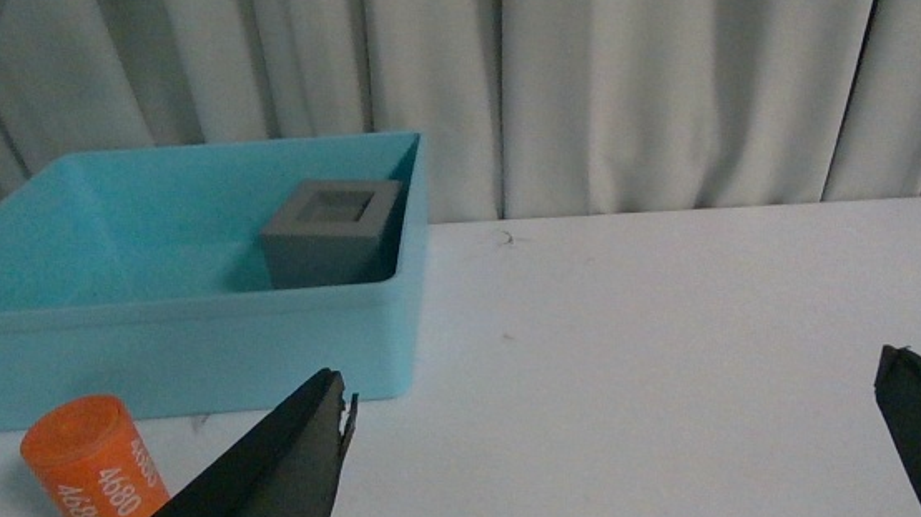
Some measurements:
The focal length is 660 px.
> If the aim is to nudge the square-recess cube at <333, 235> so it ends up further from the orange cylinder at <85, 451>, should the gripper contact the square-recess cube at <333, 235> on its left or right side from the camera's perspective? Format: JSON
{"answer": "left"}
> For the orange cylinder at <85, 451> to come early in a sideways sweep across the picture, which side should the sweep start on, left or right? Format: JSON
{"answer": "left"}
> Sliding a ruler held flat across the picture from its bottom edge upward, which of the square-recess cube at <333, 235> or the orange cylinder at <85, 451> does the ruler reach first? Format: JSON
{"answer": "the orange cylinder"}
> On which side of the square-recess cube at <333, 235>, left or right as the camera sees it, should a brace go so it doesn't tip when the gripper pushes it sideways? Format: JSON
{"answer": "left"}
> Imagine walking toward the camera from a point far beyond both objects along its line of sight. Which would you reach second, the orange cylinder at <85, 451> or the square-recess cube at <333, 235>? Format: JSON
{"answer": "the orange cylinder"}
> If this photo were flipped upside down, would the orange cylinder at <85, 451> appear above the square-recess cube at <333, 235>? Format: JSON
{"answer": "yes"}
